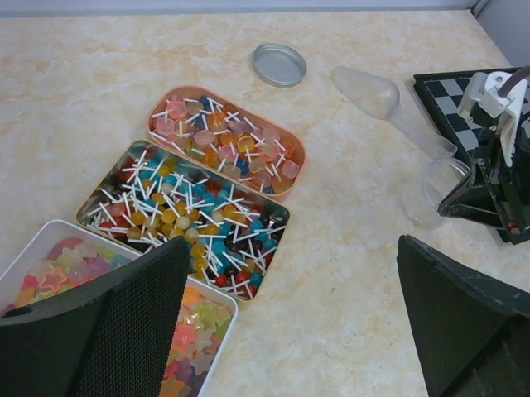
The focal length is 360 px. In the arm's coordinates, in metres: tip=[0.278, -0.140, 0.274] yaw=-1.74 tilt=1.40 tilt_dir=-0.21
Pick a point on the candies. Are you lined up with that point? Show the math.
Candies: at (60, 273)
Going straight down, the gripper lands at: (229, 340)
Gap right in the image ≈ -0.163 m
Gap up in the image ≈ 0.047 m
Image right, in the arm's axes = (cos(yaw), sin(yaw)) = (cos(-1.74), sin(-1.74)) = (-0.168, -0.986)
Image up, in the arm's axes = (-sin(yaw), cos(yaw)) = (0.986, -0.168)
Move = gap right × image right + gap up × image up = -0.163 × (-0.168, -0.986) + 0.047 × (0.986, -0.168) = (0.074, 0.153) m
Goal = tip + move = (0.278, -0.140) + (0.074, 0.153) = (0.352, 0.013) m
Distance to move = √(0.074² + 0.153²) = 0.170 m
Lined up (within 0.02 m)? 0.170 ≥ 0.02, so no
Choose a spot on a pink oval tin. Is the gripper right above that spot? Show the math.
Pink oval tin: at (185, 88)
Going straight down, the gripper lands at: (229, 340)
Gap right in the image ≈ -0.087 m
Gap up in the image ≈ 0.283 m
Image right, in the arm's axes = (cos(yaw), sin(yaw)) = (cos(-1.74), sin(-1.74)) = (-0.168, -0.986)
Image up, in the arm's axes = (-sin(yaw), cos(yaw)) = (0.986, -0.168)
Move = gap right × image right + gap up × image up = -0.087 × (-0.168, -0.986) + 0.283 × (0.986, -0.168) = (0.294, 0.038) m
Goal = tip + move = (0.278, -0.140) + (0.294, 0.038) = (0.572, -0.102) m
Distance to move = √(0.294² + 0.038²) = 0.296 m
Lined up (within 0.02 m)? 0.296 ≥ 0.02, so no
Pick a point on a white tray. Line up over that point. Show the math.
White tray: at (19, 260)
Going straight down, the gripper lands at: (229, 340)
Gap right in the image ≈ -0.194 m
Gap up in the image ≈ 0.051 m
Image right, in the arm's axes = (cos(yaw), sin(yaw)) = (cos(-1.74), sin(-1.74)) = (-0.168, -0.986)
Image up, in the arm's axes = (-sin(yaw), cos(yaw)) = (0.986, -0.168)
Move = gap right × image right + gap up × image up = -0.194 × (-0.168, -0.986) + 0.051 × (0.986, -0.168) = (0.083, 0.183) m
Goal = tip + move = (0.278, -0.140) + (0.083, 0.183) = (0.361, 0.043) m
Distance to move = √(0.083² + 0.183²) = 0.201 m
Lined up before the move (within 0.02 m)? 0.201 ≥ 0.02, so no
